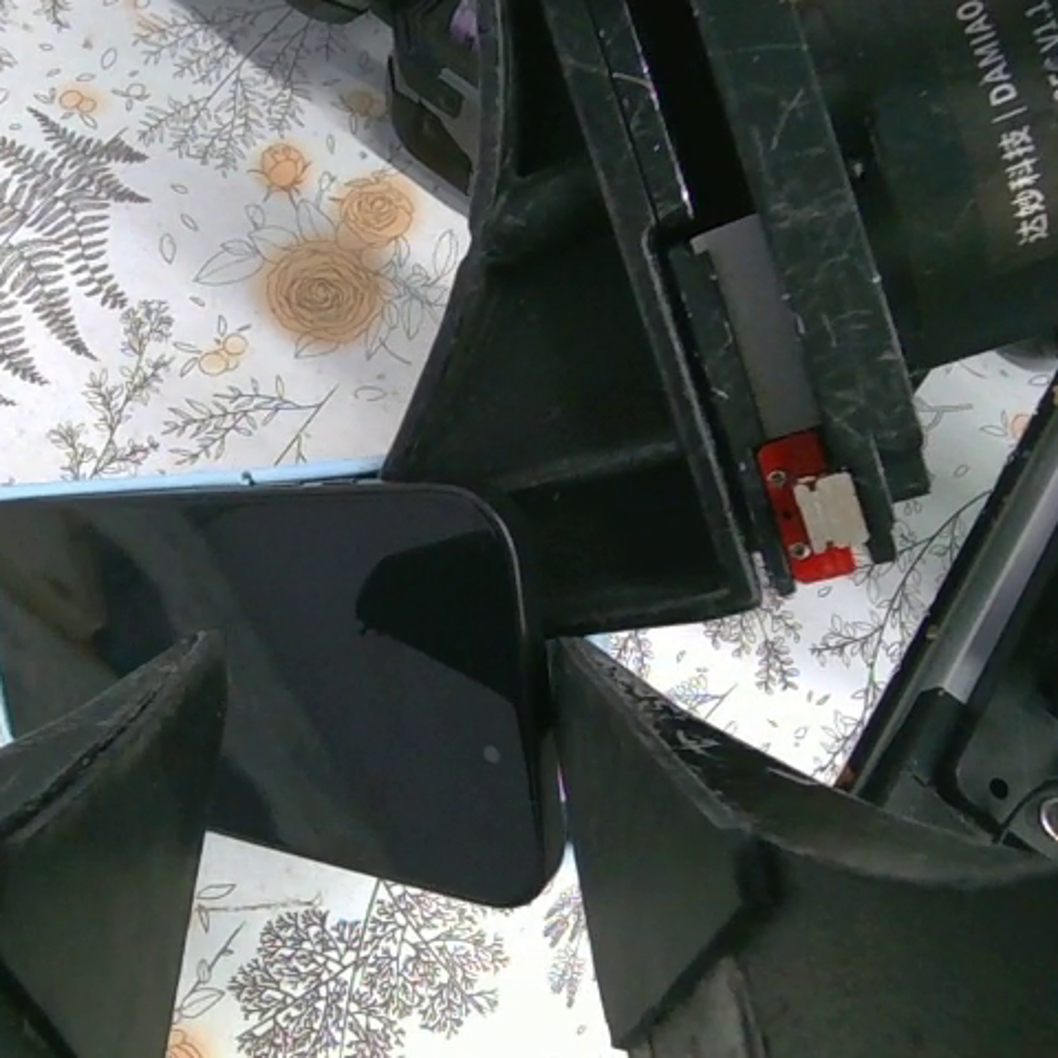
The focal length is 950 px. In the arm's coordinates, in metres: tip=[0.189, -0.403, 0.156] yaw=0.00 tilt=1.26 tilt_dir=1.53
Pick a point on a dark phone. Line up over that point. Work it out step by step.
Dark phone: at (267, 596)
Going straight down, the gripper lands at: (370, 672)
Offset right in the image ≈ -0.018 m
Offset up in the image ≈ 0.015 m
Image right, in the arm's axes = (cos(yaw), sin(yaw)) = (cos(0.00), sin(0.00)) = (1.000, 0.000)
Image up, in the arm's axes = (-sin(yaw), cos(yaw)) = (0.000, 1.000)
Move = offset right × image right + offset up × image up = -0.018 × (1.000, 0.000) + 0.015 × (0.000, 1.000) = (-0.018, 0.015) m
Goal = tip + move = (0.189, -0.403) + (-0.018, 0.015) = (0.171, -0.388) m
Distance to move = √((-0.018)² + 0.015²) = 0.023 m
Already lined up (within 0.02 m)? 0.023 ≥ 0.02, so no
